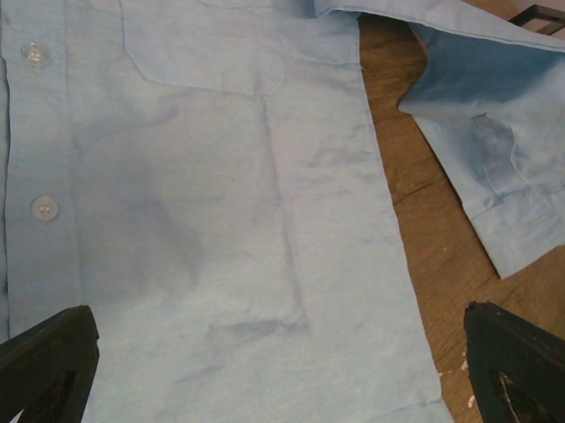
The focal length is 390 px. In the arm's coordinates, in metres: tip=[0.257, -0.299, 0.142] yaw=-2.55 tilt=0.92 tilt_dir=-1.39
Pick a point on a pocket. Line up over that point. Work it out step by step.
Pocket: pixel (204, 32)
Going straight down, the gripper lands at: (166, 336)
Gap right in the picture ≈ 0.005 m
Gap up in the picture ≈ 0.194 m
Picture right, in the arm's axes = (cos(yaw), sin(yaw)) = (cos(-2.55), sin(-2.55)) = (-0.830, -0.558)
Picture up, in the arm's axes = (-sin(yaw), cos(yaw)) = (0.558, -0.830)
Move = gap right × picture right + gap up × picture up = 0.005 × (-0.830, -0.558) + 0.194 × (0.558, -0.830) = (0.104, -0.164) m
Goal = tip + move = (0.257, -0.299) + (0.104, -0.164) = (0.361, -0.463) m
Length of the move = √(0.104² + (-0.164)²) = 0.194 m
Lined up before moving (within 0.02 m)? 0.194 ≥ 0.02, so no
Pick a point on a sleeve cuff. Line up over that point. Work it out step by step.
Sleeve cuff: pixel (524, 214)
Going straight down, the gripper lands at: (166, 336)
Gap right in the picture ≈ 0.326 m
Gap up in the picture ≈ 0.109 m
Picture right, in the arm's axes = (cos(yaw), sin(yaw)) = (cos(-2.55), sin(-2.55)) = (-0.830, -0.558)
Picture up, in the arm's axes = (-sin(yaw), cos(yaw)) = (0.558, -0.830)
Move = gap right × picture right + gap up × picture up = 0.326 × (-0.830, -0.558) + 0.109 × (0.558, -0.830) = (-0.210, -0.272) m
Goal = tip + move = (0.257, -0.299) + (-0.210, -0.272) = (0.047, -0.571) m
Length of the move = √((-0.210)² + (-0.272)²) = 0.344 m
Lined up before moving (within 0.02 m)? 0.344 ≥ 0.02, so no
